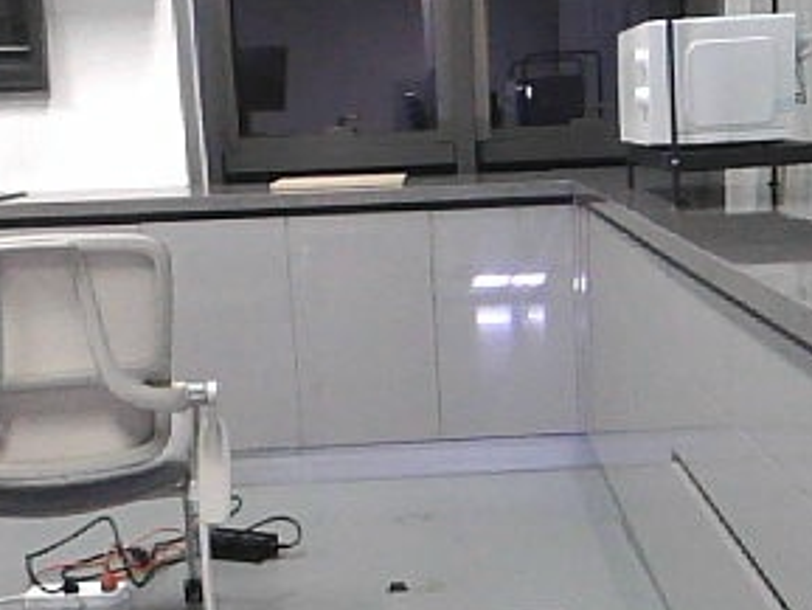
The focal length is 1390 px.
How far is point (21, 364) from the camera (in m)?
2.421
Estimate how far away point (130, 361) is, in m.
2.451
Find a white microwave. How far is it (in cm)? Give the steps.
Pixel: (703, 82)
Opposite edges: (705, 19), (711, 142)
Size in pixels = √((711 − 705)² + (142 − 19)²) = 123 px
Physical size ≈ 23.1 cm
Distance = focal length × physical size / size in pixels = 1390 × 23.1 / 123 = 261.0 cm
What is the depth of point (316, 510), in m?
3.667
